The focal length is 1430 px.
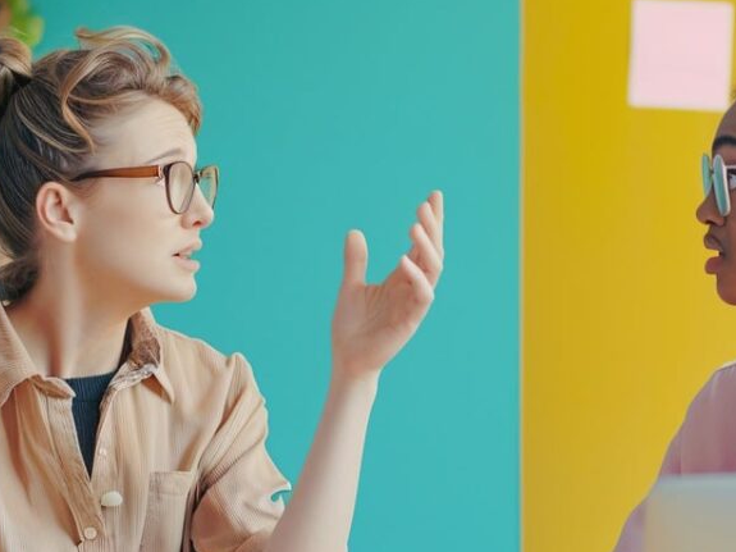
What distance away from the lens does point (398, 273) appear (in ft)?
5.10

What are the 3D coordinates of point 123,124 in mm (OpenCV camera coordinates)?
(-319, -197, 1901)

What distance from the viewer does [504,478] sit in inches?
119

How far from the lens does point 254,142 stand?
316cm

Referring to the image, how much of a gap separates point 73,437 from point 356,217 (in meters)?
1.42

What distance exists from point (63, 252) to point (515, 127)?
55.4 inches

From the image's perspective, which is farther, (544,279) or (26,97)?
(544,279)

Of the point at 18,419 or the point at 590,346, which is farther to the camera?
the point at 590,346

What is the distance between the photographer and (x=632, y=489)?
2998 mm

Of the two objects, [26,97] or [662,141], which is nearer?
[26,97]

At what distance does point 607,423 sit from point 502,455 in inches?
9.2

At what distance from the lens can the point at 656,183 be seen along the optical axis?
3.03 meters

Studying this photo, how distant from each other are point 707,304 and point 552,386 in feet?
1.22

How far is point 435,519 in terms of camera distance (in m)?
3.03

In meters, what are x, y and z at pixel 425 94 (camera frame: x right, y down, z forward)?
(0.12, -0.39, 3.10)

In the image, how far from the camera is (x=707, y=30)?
9.85ft

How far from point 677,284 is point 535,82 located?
0.53 metres

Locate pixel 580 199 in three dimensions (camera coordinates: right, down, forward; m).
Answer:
(0.45, -0.16, 3.05)

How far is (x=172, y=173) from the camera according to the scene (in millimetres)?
1877

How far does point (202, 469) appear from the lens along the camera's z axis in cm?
184

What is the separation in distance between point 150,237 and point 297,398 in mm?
1295
